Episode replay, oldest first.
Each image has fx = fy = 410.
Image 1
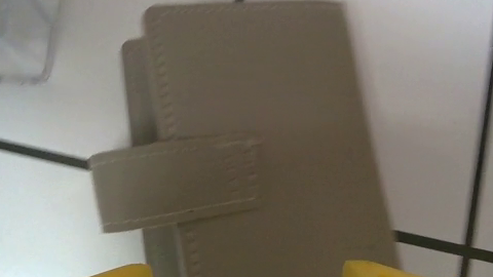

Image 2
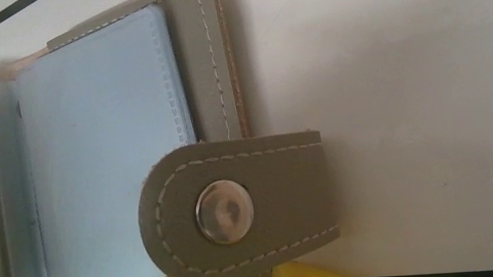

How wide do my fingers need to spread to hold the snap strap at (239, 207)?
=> ~2.1 cm
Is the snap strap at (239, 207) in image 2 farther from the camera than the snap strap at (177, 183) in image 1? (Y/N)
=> N
